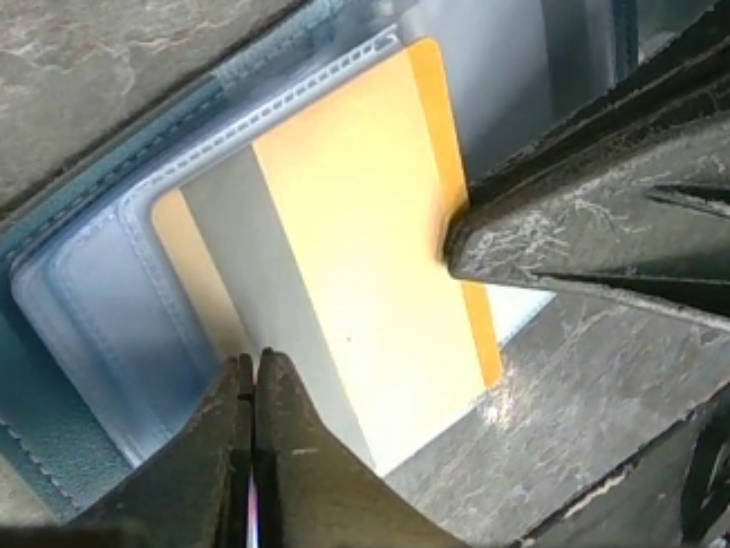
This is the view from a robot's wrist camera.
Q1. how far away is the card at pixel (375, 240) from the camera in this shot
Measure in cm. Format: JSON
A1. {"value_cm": 15.7}

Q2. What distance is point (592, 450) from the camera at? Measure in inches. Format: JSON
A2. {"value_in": 11.7}

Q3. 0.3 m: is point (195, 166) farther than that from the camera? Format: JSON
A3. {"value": false}

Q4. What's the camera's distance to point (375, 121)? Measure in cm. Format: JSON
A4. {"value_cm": 14.7}

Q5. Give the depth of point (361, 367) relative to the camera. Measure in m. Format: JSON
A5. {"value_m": 0.170}

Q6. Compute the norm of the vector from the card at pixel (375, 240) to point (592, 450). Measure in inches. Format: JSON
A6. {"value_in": 6.7}

